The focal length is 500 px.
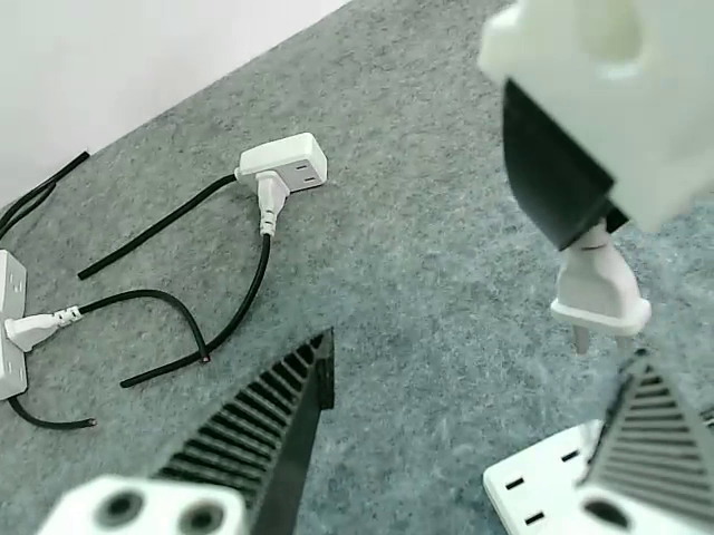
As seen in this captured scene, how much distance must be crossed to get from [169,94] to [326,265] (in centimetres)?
24.0

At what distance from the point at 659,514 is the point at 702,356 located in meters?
0.154

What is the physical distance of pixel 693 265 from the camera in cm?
21.2

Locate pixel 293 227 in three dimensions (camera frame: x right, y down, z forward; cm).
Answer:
(-3.7, -2.4, 30.0)

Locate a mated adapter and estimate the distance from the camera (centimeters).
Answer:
[291, 166], 29.6 centimeters

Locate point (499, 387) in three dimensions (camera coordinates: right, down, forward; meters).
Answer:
(0.060, 0.050, 0.212)

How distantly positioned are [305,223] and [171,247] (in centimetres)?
9.4

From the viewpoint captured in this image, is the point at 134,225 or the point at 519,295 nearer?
the point at 519,295

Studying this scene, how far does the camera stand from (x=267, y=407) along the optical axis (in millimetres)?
100

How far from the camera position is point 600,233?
0.109m

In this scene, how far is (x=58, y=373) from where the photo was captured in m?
0.299

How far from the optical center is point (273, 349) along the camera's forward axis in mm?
259

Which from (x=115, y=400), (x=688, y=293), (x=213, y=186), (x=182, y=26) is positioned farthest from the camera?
(x=182, y=26)

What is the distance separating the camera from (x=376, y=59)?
1.194 feet

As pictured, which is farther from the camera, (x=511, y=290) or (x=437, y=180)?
(x=437, y=180)

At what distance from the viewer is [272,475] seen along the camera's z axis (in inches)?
3.38

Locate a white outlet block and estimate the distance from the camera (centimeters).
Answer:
(542, 490), 17.1 centimeters

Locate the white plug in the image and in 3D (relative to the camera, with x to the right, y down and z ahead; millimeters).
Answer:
(597, 299), at (60, 8, 127)

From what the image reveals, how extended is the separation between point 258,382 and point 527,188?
0.219 ft

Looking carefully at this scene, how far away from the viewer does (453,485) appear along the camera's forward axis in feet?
0.650

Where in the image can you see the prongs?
(580, 334)
